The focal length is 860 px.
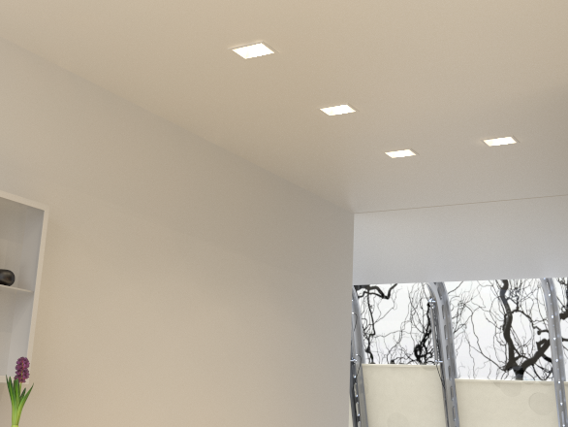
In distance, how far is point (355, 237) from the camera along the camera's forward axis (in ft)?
29.6

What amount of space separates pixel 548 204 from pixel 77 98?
4.23 m

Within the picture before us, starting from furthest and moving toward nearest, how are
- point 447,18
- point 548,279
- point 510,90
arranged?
point 548,279, point 510,90, point 447,18

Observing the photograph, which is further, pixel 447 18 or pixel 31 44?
pixel 31 44

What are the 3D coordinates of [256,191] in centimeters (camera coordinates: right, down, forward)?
(-21, -17, 658)

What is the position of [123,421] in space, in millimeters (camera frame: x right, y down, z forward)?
(-954, 1234, 5103)

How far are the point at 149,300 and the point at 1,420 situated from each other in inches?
51.9

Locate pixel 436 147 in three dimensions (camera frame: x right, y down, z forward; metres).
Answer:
(1.06, -0.46, 5.99)

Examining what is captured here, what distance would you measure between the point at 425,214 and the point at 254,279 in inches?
85.3

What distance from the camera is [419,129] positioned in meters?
5.65

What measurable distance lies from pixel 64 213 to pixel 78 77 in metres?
0.82

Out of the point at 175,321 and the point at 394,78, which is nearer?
the point at 394,78

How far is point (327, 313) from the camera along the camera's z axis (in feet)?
24.3

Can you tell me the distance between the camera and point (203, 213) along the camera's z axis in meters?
5.96

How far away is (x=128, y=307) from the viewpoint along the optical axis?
17.1 ft

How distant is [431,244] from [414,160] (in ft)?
9.87

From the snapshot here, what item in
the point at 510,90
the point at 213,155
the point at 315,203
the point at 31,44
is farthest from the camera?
the point at 315,203

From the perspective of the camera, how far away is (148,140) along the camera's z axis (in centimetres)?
551

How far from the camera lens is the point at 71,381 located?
4.76 metres

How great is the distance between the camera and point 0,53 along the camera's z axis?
4489 millimetres

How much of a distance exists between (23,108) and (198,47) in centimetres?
101

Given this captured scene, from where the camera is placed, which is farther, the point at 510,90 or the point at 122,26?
the point at 510,90

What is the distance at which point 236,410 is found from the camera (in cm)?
612
